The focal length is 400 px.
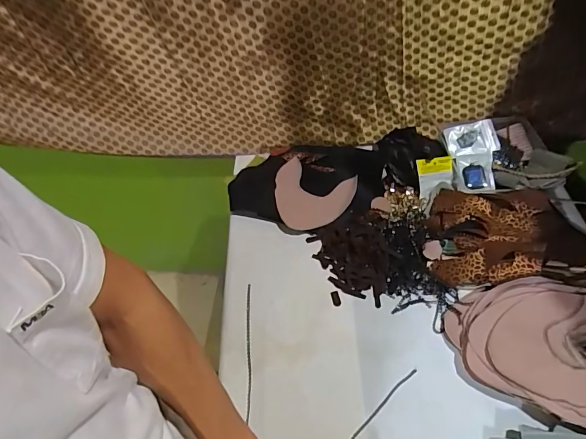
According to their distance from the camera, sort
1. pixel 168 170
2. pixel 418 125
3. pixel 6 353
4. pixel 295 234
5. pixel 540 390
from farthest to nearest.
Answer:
pixel 168 170 → pixel 418 125 → pixel 295 234 → pixel 540 390 → pixel 6 353

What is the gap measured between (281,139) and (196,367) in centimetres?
70.7

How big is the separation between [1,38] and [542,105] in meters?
1.19

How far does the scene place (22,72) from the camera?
90.9 cm

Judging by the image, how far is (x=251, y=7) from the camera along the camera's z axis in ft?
2.49

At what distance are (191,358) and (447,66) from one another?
0.76 m

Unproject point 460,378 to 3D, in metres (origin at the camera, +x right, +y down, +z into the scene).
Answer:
(0.258, 0.243, 0.609)

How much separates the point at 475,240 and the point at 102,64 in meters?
0.84

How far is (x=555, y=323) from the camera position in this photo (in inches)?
23.53

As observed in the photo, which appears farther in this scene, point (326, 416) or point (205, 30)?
point (205, 30)

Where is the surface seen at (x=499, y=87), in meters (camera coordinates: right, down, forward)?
(0.463, -0.295, 0.848)

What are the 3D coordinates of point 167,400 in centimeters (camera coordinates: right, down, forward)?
(-12.5, 18.2, 41.7)

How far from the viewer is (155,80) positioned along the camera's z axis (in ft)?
2.94

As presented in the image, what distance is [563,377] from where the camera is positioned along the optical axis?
1.797 feet

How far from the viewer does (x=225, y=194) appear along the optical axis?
1209 mm

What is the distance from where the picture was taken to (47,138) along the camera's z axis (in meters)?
1.03

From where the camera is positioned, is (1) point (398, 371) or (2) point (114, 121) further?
(2) point (114, 121)

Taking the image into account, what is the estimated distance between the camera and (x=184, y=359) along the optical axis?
0.40m

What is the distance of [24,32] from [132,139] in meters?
0.31

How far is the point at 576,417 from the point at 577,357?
8.3 cm

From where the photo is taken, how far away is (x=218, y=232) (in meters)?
1.30

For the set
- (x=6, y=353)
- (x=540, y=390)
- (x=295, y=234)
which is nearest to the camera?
(x=6, y=353)

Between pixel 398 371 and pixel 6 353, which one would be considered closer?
pixel 6 353
